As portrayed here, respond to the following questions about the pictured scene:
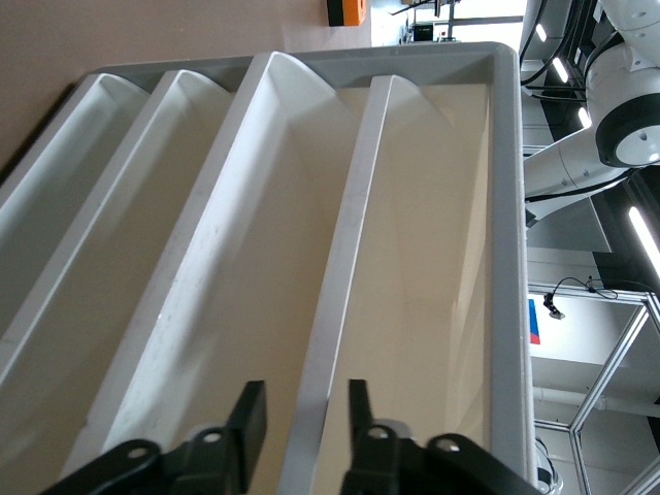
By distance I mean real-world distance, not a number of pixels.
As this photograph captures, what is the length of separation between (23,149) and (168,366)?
0.632ft

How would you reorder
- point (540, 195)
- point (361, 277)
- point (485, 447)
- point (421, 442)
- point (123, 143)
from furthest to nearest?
point (540, 195)
point (421, 442)
point (361, 277)
point (123, 143)
point (485, 447)

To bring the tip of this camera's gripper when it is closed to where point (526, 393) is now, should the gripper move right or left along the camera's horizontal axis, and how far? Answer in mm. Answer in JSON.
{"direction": "right", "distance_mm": 71}

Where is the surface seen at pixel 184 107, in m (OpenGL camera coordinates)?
(-0.097, 0.094, -0.258)

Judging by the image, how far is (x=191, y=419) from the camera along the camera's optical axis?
17.2 centimetres

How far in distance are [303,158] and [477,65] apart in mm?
122

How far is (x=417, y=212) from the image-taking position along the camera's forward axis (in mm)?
309

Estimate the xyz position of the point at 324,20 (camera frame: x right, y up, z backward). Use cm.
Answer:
(-1.8, 46.3, -79.2)

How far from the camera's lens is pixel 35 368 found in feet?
0.581

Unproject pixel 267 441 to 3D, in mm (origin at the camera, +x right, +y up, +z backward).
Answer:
(-36, -103, -216)

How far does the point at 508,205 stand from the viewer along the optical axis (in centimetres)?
16.2

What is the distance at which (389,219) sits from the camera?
31.3 cm

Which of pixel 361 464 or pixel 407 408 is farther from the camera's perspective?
pixel 407 408

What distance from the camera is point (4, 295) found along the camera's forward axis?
0.218 meters

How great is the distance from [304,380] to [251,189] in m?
0.111

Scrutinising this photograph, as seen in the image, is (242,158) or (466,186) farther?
(466,186)

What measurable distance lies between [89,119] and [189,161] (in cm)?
7.7

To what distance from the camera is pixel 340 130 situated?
0.843 feet

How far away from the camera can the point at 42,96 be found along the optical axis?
25.9cm

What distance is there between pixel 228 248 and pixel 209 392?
68 millimetres

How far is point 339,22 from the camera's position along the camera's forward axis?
2.627 feet

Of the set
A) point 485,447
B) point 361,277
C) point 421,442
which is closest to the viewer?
point 485,447

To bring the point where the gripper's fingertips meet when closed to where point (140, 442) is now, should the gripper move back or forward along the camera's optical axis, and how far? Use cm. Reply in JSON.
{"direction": "back", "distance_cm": 5.4}

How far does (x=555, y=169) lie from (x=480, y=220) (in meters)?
0.553

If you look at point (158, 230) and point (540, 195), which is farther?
point (540, 195)

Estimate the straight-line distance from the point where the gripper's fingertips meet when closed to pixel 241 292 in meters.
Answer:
0.071

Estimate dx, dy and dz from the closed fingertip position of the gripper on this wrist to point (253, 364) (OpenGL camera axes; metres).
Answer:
(-0.033, 0.001, -0.052)
